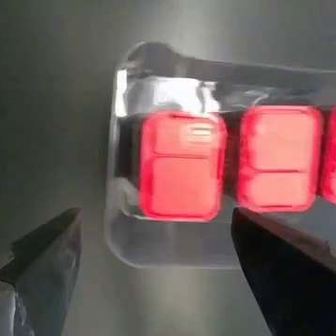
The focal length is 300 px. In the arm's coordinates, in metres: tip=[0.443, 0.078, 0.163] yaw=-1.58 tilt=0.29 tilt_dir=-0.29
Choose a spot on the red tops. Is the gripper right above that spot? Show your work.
Red tops: pixel (179, 168)
Where the gripper would land: (140, 191)
Gap right in the picture ≈ 0.023 m
Gap up in the picture ≈ 0.013 m
Picture right, in the arm's axes = (cos(yaw), sin(yaw)) = (cos(-1.58), sin(-1.58)) = (-0.009, -1.000)
Picture up, in the arm's axes = (-sin(yaw), cos(yaw)) = (1.000, -0.009)
Move = gap right * picture right + gap up * picture up = 0.023 * (-0.009, -1.000) + 0.013 * (1.000, -0.009) = (0.013, -0.023) m
Goal = tip + move = (0.443, 0.078) + (0.013, -0.023) = (0.456, 0.055) m
Length of the move = sqrt(0.013^2 + (-0.023)^2) = 0.026 m
Lined up (within 0.02 m)? 0.026 >= 0.02, so no
